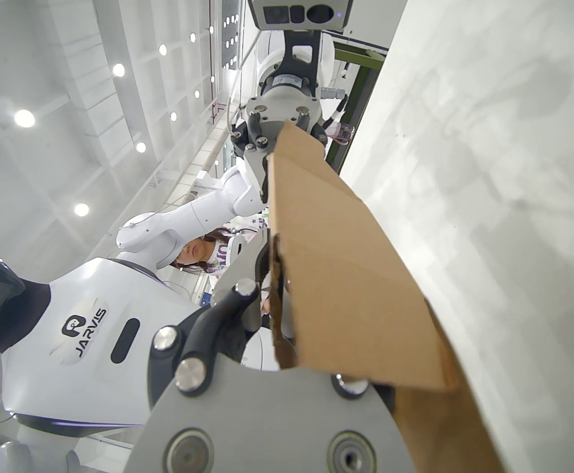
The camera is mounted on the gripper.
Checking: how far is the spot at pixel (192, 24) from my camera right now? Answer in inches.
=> Its depth is about 182.8 inches.
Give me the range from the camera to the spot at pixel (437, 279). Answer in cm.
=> It's about 22.8 centimetres away.
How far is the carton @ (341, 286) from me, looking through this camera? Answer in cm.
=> About 7.3 centimetres from the camera.
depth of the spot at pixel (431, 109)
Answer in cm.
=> Estimated at 26.6 centimetres.
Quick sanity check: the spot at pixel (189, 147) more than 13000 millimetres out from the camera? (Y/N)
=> N.
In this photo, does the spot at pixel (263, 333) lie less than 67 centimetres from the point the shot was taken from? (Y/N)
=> Y.
